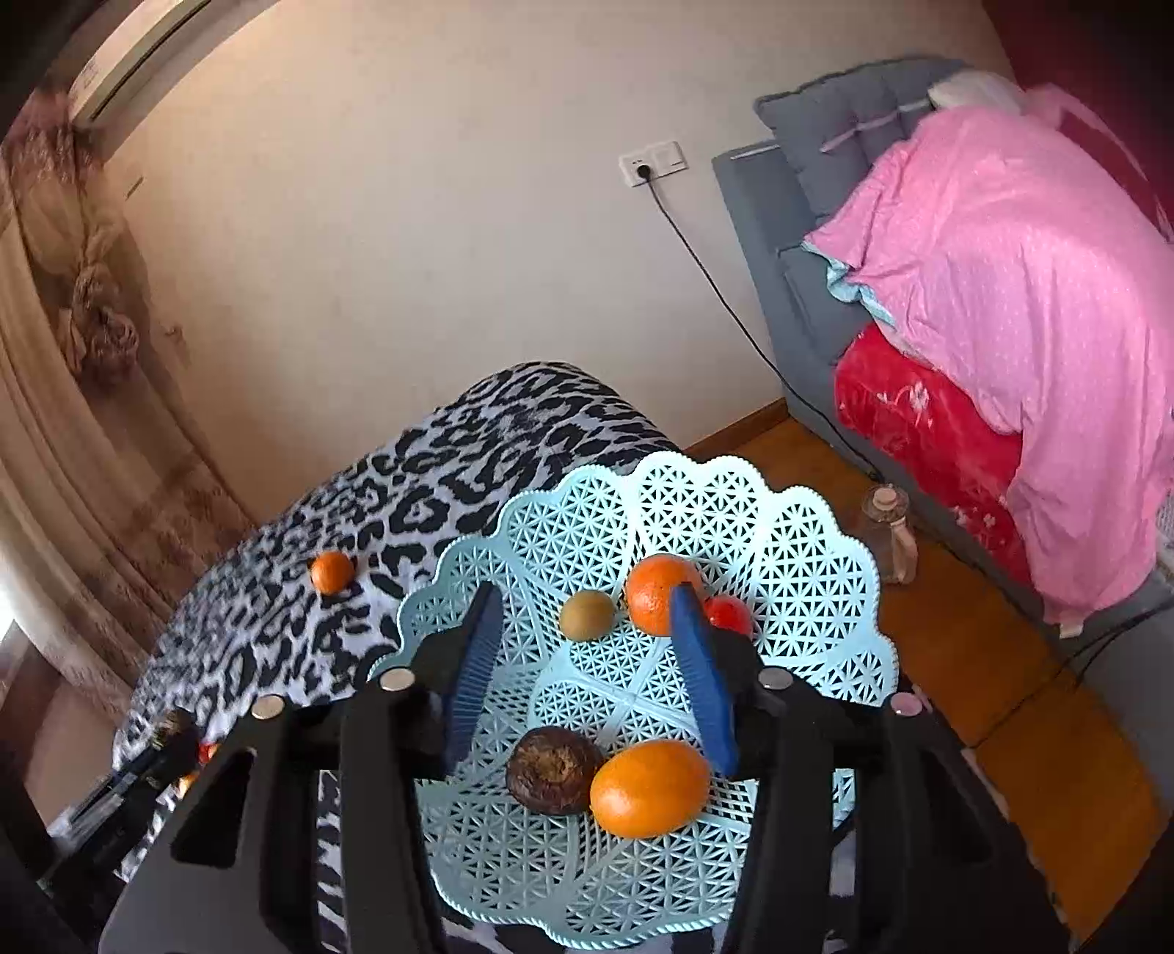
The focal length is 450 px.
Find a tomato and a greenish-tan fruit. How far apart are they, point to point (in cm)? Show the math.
Tomato: at (728, 614), depth ≈ 17.5 cm
Greenish-tan fruit: at (585, 614), depth ≈ 21.1 cm
Gap in the image plane ≈ 6.0 cm
Depth gap = 21.1 - 17.5 = 3.6 cm
Straight-line distance = √(gap in the image plane² + depth gap²) = √(6.0² + 3.6²) = 7.0 cm
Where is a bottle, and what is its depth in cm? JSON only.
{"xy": [892, 531], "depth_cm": 76.0}
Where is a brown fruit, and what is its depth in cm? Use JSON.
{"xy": [552, 771], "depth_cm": 15.3}
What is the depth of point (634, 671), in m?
0.20
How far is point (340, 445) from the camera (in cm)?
115.7
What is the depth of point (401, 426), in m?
1.17
